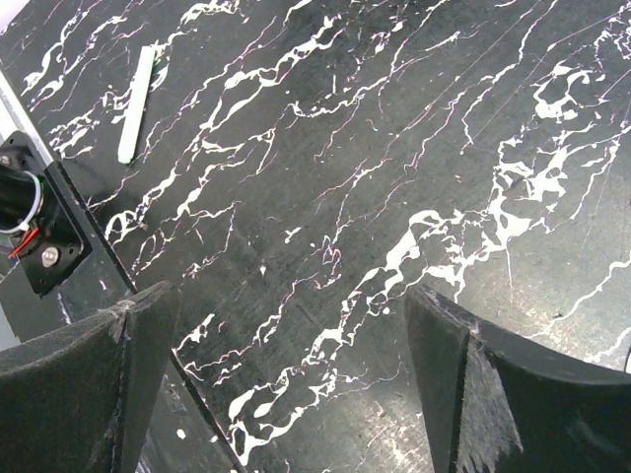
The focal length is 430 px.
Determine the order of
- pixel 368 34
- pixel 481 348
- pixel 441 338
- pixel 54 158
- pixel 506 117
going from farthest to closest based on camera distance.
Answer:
pixel 54 158
pixel 368 34
pixel 506 117
pixel 441 338
pixel 481 348

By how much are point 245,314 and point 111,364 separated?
0.224m

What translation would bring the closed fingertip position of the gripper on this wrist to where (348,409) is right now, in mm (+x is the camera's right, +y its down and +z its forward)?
(31, 93, 128)

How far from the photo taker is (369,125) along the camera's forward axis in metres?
0.325

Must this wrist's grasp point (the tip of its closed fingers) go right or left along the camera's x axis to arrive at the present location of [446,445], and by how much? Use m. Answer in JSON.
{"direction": "right", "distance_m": 0.042}

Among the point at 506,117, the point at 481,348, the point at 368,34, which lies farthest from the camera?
the point at 368,34

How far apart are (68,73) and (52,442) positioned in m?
0.510

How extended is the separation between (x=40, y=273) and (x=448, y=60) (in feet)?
1.327

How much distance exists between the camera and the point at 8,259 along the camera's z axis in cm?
42.8

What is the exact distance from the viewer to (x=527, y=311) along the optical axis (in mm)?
256

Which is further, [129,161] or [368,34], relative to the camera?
[129,161]

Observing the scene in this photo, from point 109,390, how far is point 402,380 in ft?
0.685

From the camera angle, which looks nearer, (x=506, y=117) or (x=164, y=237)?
(x=506, y=117)

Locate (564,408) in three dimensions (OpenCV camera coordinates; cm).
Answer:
(3.4, 2.4, 5.8)

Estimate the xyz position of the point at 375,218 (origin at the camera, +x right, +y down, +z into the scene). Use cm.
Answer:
(4.2, -1.3, 30.4)

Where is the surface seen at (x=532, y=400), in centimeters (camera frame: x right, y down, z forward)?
(3.4, 2.6, 6.7)

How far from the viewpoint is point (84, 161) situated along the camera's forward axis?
0.426 metres

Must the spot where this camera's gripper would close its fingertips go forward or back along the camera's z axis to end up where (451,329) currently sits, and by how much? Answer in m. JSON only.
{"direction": "back", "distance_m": 0.046}

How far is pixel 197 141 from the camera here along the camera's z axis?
14.99 inches

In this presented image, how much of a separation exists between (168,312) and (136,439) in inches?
1.55

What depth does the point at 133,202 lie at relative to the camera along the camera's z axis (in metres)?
0.388

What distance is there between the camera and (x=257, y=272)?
0.326 metres

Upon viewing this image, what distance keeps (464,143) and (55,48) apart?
0.479 m

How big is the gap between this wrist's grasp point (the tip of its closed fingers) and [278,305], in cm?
16.7

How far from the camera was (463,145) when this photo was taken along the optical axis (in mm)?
296

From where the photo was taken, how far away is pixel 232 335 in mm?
319

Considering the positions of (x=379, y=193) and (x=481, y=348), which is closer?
(x=481, y=348)
